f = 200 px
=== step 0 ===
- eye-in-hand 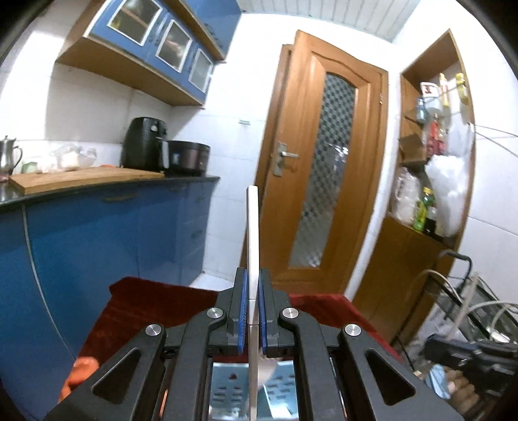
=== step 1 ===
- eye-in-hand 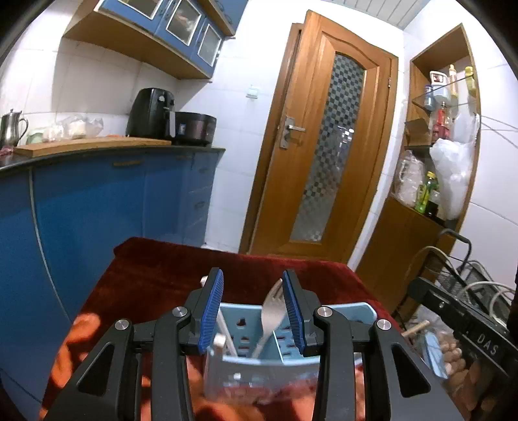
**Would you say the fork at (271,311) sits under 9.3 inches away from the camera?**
Yes.

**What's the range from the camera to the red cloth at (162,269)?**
Its depth is about 13.6 inches.

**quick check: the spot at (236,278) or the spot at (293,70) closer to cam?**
The spot at (236,278), it seems.

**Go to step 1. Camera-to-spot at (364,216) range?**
The spot at (364,216) sits about 51.4 inches away.

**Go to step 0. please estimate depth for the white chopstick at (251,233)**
Somewhere near 5.0 inches.

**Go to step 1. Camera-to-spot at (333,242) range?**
The camera is 53.4 inches from the spot at (333,242).

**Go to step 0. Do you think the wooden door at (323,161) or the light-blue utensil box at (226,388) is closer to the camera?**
The light-blue utensil box sits closer.

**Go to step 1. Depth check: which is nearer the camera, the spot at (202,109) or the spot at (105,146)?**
The nearer one is the spot at (105,146).

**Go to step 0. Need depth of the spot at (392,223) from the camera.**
It's 38.8 inches away.

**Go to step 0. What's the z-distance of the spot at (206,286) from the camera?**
The depth is 56.7 inches.

